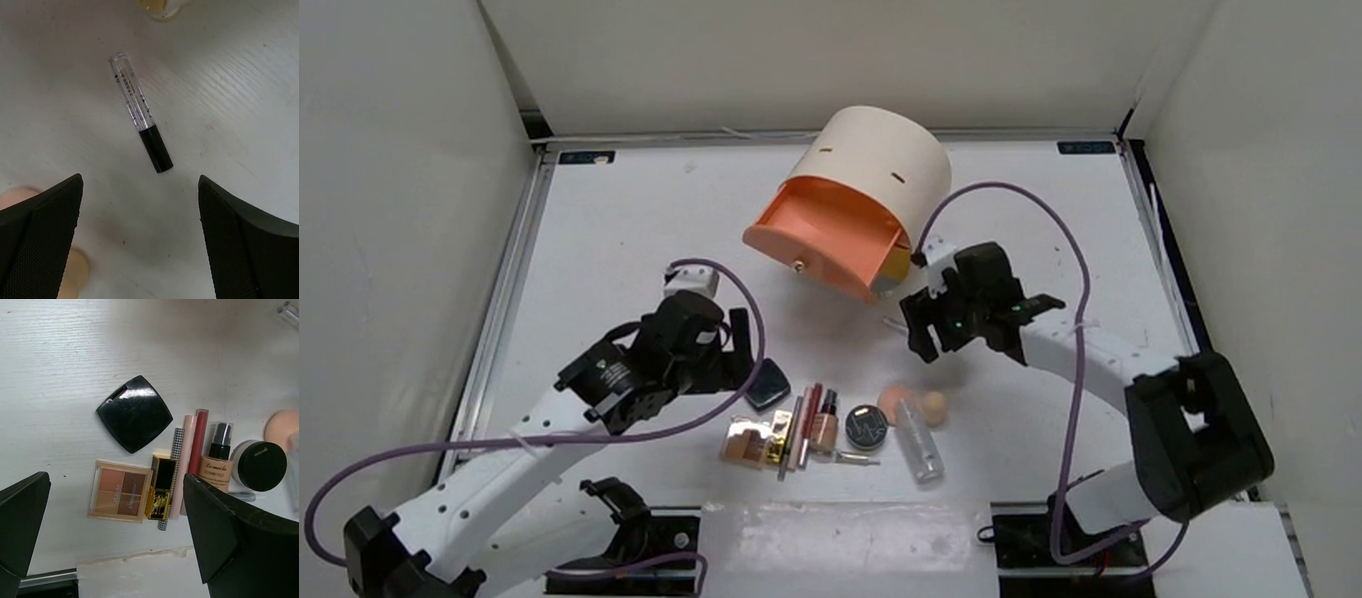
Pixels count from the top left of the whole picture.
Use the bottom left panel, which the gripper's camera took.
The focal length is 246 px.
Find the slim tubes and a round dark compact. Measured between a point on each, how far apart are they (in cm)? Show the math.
Slim tubes: pixel (198, 437), depth ≈ 29.3 cm
Round dark compact: pixel (260, 465), depth ≈ 29.3 cm
Gap in the image plane ≈ 8.3 cm
Depth gap = 29.3 - 29.3 = 0.0 cm
Total distance = sqrt(gap in the image plane^2 + depth gap^2) = sqrt(8.3^2 + 0.0^2) = 8.3 cm
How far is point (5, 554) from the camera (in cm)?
9.7
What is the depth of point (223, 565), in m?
0.088
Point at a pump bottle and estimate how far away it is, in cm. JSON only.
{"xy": [217, 462], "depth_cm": 27.9}
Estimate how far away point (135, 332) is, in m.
0.268
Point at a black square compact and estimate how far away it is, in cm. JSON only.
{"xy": [134, 412], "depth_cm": 26.3}
